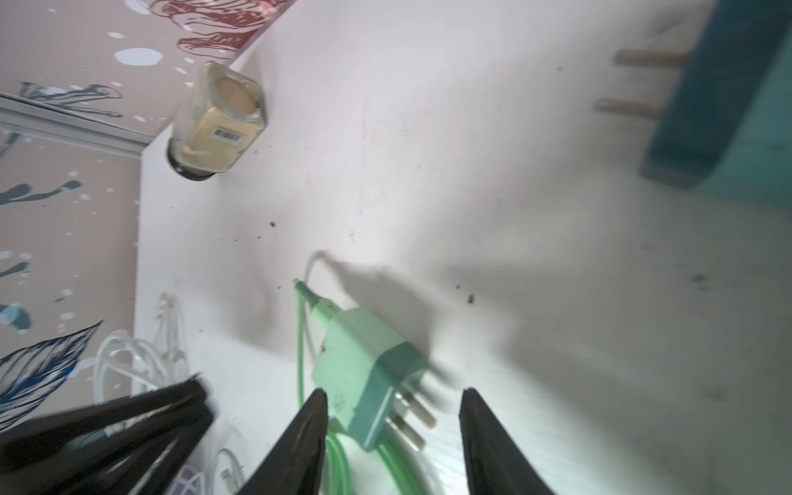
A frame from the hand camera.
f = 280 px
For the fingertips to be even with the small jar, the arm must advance 0.165 meters.
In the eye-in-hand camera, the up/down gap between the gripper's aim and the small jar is 0.069 meters up.
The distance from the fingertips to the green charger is 0.023 meters.
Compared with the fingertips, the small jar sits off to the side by 0.130 meters left.
